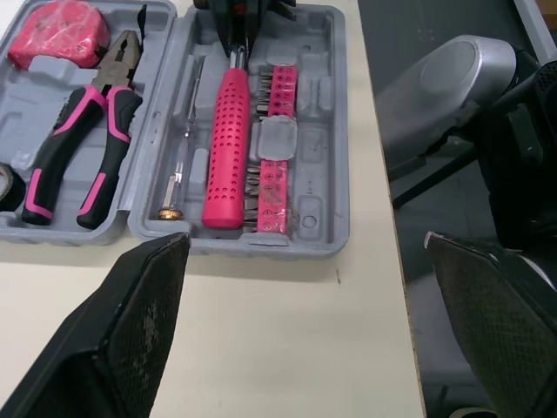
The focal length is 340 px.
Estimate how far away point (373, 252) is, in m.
0.198
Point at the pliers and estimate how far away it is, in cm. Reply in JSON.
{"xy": [109, 93], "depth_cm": 22.1}
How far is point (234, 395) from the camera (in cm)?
16.7
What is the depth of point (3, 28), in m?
0.279
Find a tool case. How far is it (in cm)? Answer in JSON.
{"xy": [310, 43], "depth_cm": 26.4}
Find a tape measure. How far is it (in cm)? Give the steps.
Location: (12, 186)
Edges: (13, 170), (13, 211)
Size in the image = 211 - 170 = 41 px
True size ≈ 2.5 cm
Depth = focal length · true size / size in the image = 340 · 2.5 / 41 = 20.7 cm
